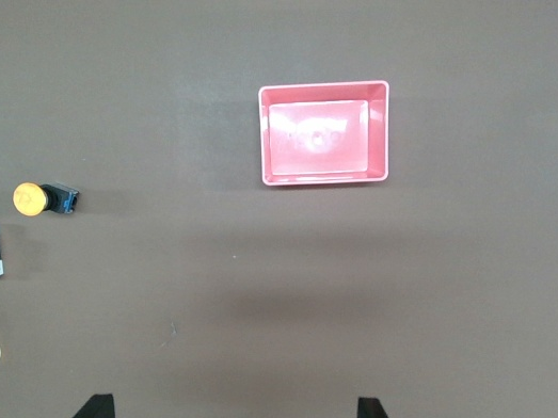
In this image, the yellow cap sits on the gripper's left.
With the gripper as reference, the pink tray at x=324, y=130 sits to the right.
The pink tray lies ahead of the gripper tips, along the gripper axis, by 382 millimetres.
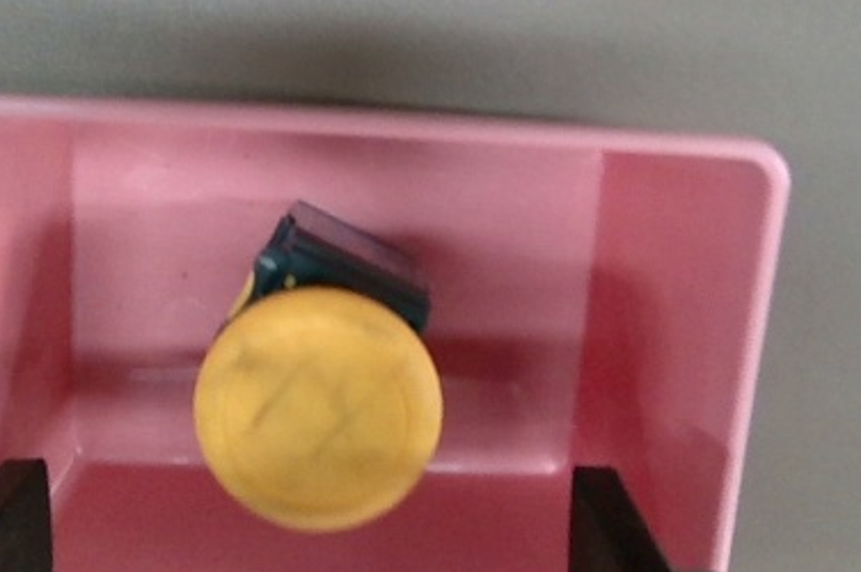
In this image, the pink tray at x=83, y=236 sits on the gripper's left.
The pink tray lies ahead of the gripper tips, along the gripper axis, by 49 millimetres.
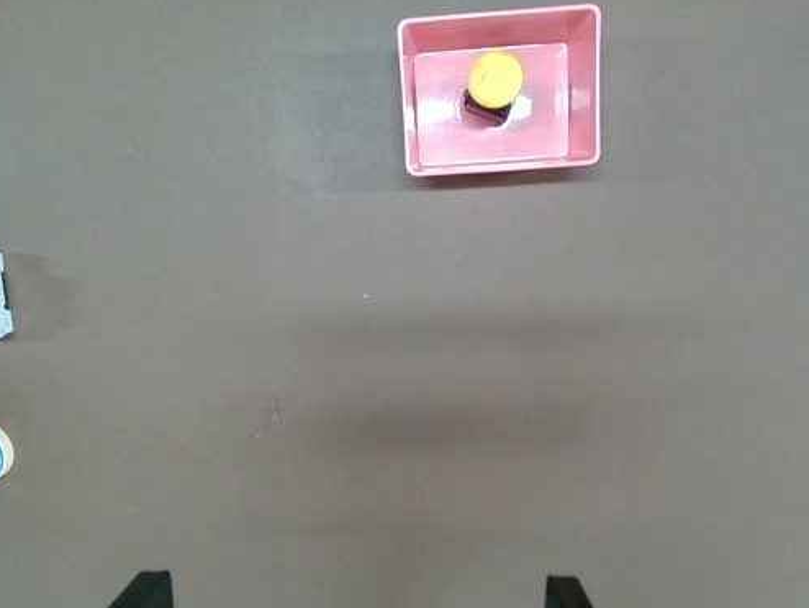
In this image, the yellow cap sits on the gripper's right.
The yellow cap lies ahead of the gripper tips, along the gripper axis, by 307 millimetres.
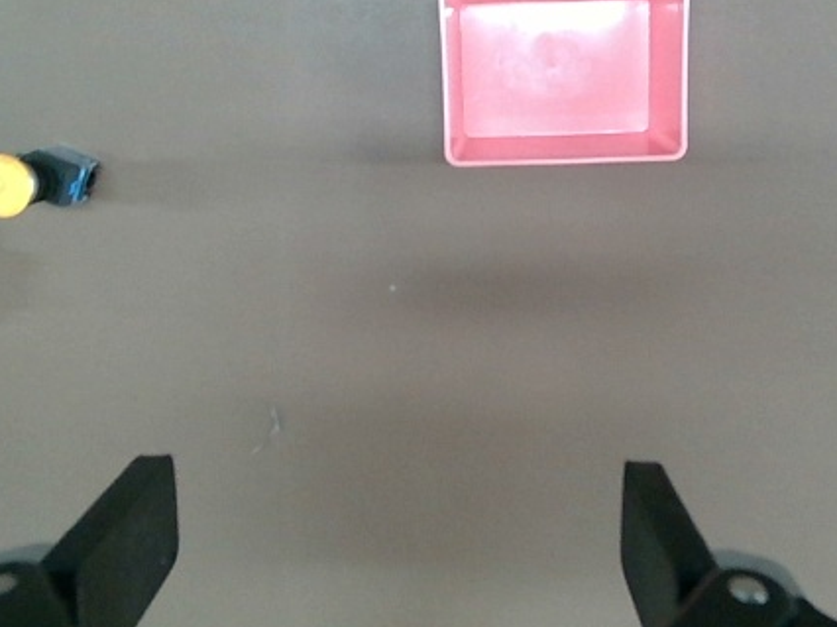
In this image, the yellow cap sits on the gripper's left.
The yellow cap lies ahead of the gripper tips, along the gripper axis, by 307 millimetres.
